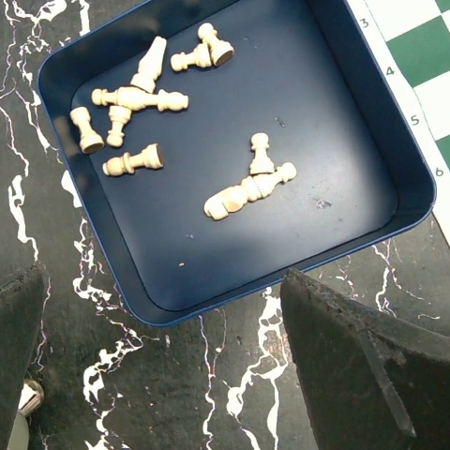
From this vantage point, how far off is the small cream pawn @ (123, 164), in mm? Digits only.
Answer:
285
From this vantage point, how far off is the blue tray @ (297, 89), in mm? Digits only.
Answer:
275
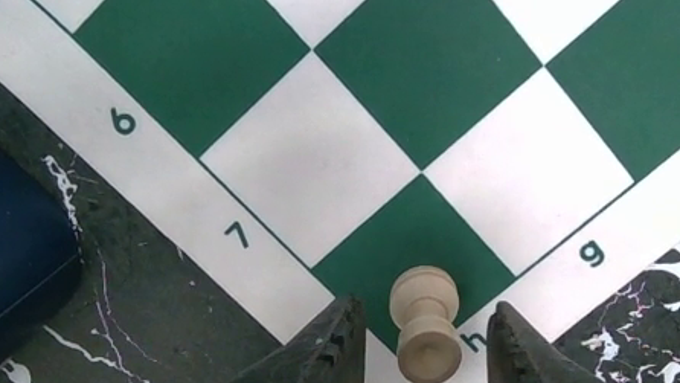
From this vantage point, how far off is the small cream pawn @ (424, 293), in mm? Digits only.
Answer:
156
